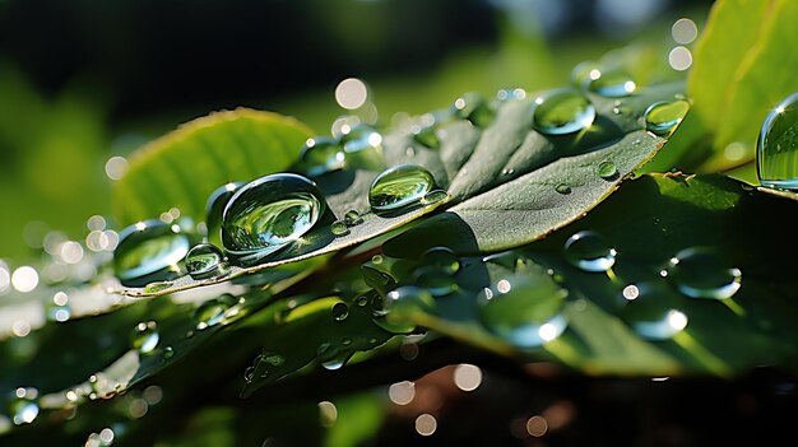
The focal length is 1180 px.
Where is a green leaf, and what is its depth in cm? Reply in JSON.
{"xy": [204, 162], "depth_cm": 7.5}
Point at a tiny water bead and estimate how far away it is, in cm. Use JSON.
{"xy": [269, 215], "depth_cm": 6.5}
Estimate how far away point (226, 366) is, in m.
0.07
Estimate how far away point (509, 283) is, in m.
0.06
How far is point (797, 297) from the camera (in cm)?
5.7
